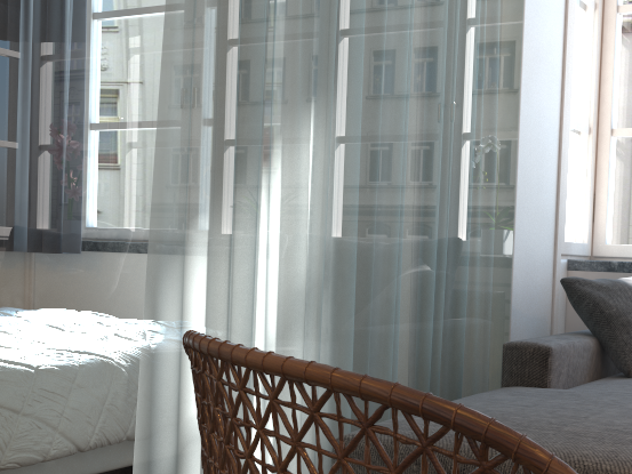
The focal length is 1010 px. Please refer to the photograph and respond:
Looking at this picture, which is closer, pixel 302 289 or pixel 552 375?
pixel 302 289

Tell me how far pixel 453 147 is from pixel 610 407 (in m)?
1.02

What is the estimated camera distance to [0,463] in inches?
64.6

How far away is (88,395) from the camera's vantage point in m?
1.81

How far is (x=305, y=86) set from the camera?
7.86ft

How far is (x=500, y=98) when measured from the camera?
343 centimetres

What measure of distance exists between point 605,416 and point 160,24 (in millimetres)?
1296

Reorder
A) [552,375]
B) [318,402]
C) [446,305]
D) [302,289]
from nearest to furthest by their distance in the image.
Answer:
[318,402], [302,289], [552,375], [446,305]

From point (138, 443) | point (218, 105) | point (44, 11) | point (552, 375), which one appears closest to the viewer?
point (44, 11)

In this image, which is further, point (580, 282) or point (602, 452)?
point (580, 282)

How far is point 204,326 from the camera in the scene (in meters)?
2.08

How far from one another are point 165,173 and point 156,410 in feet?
1.51

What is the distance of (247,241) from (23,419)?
0.69 metres

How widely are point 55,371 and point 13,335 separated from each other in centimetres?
12

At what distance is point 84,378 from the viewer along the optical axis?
5.89 feet

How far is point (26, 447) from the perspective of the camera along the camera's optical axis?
1686 millimetres

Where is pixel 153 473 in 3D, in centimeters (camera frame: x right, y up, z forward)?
(-32, -46, 196)

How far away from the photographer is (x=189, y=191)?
2036mm

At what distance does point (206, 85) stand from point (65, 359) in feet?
2.11

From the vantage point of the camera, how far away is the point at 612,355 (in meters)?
3.21

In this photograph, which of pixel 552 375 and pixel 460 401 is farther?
pixel 552 375

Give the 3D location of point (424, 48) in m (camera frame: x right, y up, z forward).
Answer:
(0.31, 0.54, 2.93)

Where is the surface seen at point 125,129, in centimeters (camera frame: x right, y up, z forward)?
(-35, 19, 188)
